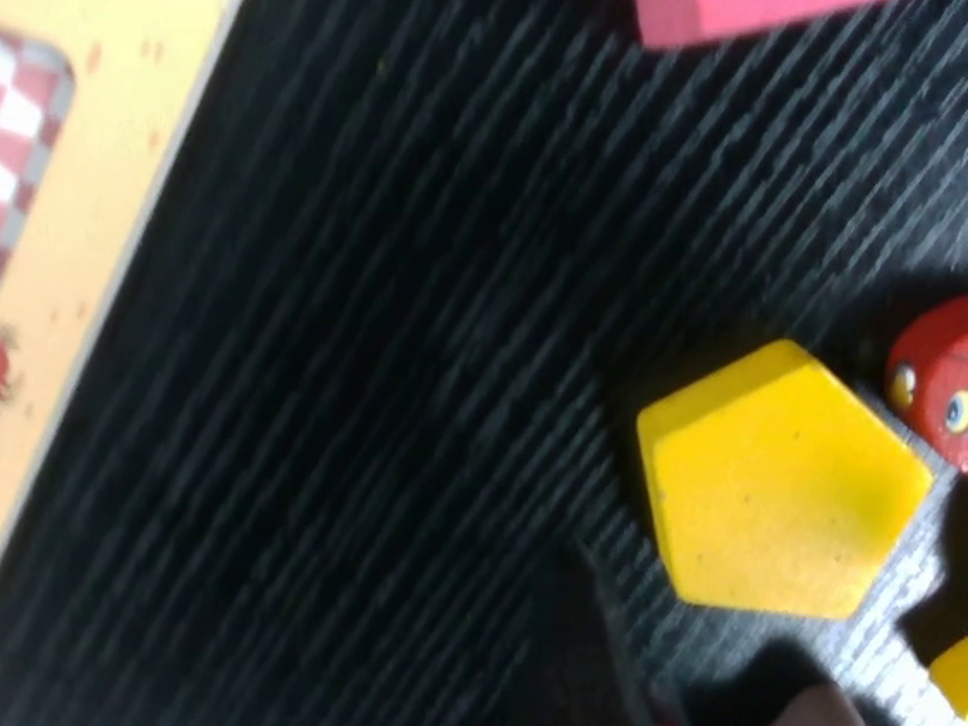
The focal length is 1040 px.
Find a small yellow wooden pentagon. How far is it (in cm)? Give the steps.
Position in the image: (786, 494)
Edge pixels: (665, 397), (866, 590)
Span in pixels = sqrt((866 - 665)^2 + (590 - 397)^2) = 279 px
Physical span: about 3.6 cm
Depth = focal length * physical span / span in pixels = 1040 * 3.6 / 279 = 13.4 cm
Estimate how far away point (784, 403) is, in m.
0.130
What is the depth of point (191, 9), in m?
0.124
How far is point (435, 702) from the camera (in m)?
0.081
